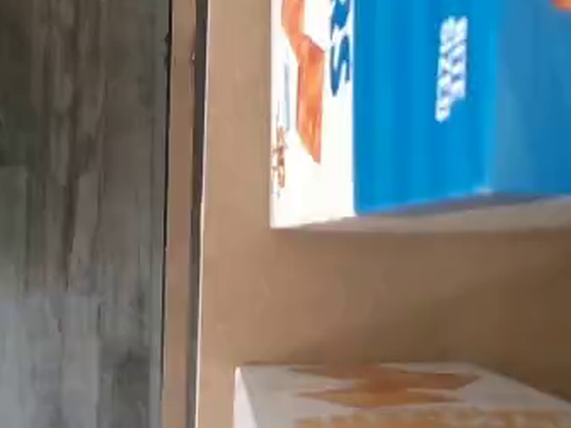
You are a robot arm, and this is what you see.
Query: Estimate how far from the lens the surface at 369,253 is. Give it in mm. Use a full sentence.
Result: The camera is separated from the surface at 369,253 by 327mm.
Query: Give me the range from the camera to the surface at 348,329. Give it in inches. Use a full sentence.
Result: From the viewpoint of this photo, the surface at 348,329 is 12.8in away.
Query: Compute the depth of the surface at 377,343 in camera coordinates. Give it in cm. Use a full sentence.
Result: The z-distance from the camera to the surface at 377,343 is 32.6cm.
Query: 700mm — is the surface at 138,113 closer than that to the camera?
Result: No
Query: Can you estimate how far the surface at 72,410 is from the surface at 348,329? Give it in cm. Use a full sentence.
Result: Measured point to point, the surface at 348,329 and the surface at 72,410 are 74.6cm apart.
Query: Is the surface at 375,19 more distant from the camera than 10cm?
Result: Yes
